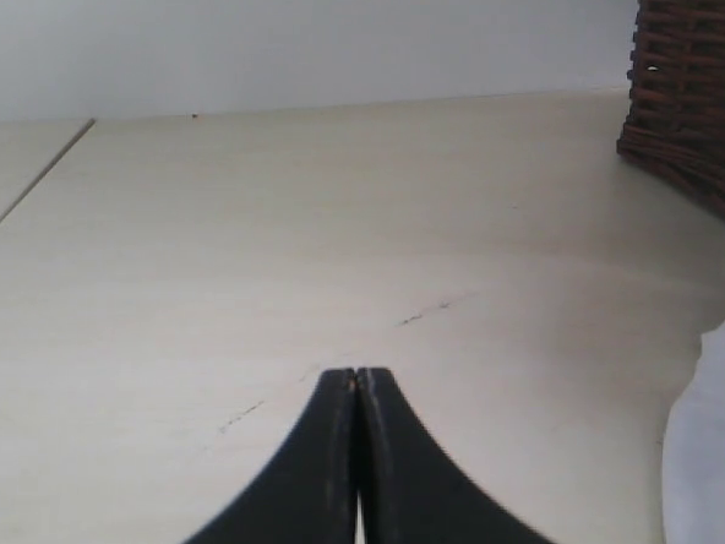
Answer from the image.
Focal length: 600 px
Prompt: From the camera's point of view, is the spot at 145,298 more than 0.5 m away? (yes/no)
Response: no

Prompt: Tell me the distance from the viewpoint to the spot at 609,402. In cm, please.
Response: about 31.5 cm

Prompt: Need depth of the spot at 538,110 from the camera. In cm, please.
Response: about 60.6 cm

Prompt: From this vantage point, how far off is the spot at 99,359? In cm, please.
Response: about 36.2 cm

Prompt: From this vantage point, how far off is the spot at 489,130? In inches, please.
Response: about 22.8 in

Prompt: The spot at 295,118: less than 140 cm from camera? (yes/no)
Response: yes

